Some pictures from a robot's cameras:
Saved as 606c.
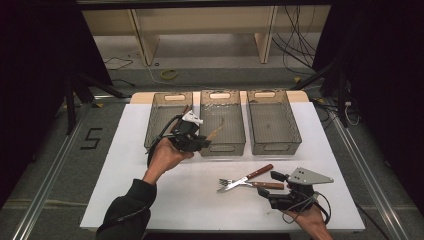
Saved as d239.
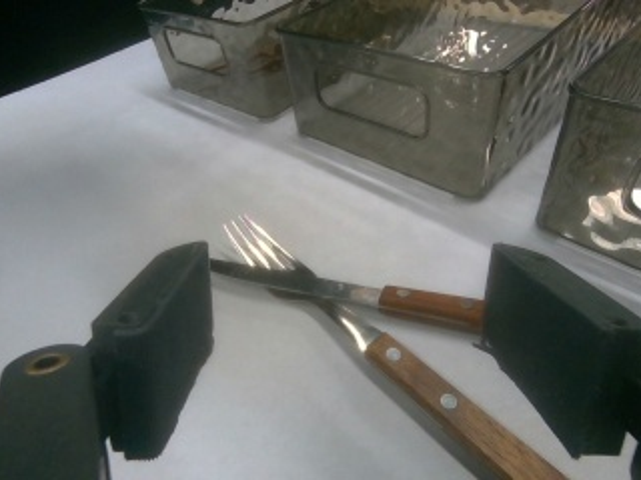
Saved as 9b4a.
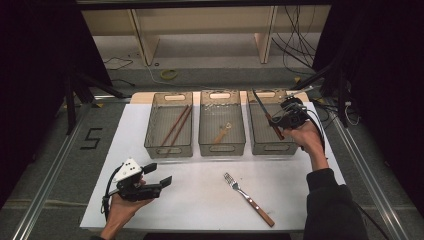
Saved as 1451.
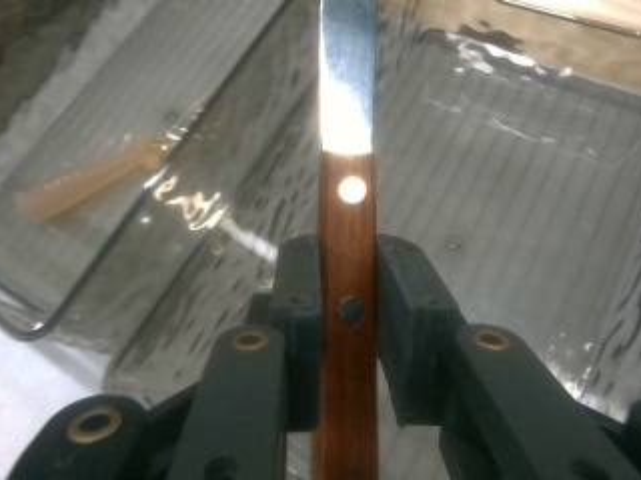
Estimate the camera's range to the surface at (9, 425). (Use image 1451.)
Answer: It's roughly 0.209 meters from the lens.
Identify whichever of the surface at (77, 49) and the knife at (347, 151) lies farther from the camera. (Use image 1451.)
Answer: It would be the surface at (77, 49).
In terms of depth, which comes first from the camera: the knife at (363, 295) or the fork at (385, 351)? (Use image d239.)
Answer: The fork, I think.
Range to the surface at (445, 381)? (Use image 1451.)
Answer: 0.071 meters from the camera.
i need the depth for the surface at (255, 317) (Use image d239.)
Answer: Roughly 0.212 meters from the viewpoint.
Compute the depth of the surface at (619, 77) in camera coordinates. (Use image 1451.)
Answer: Roughly 0.238 meters.
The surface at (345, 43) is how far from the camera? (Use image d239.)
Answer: About 0.244 meters from the camera.
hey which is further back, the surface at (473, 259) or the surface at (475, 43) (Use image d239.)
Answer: The surface at (475, 43) sits farther back.
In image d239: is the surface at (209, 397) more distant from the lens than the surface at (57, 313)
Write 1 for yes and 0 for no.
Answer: 0
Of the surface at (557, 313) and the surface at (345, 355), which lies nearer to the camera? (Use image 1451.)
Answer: The surface at (345, 355), I think.
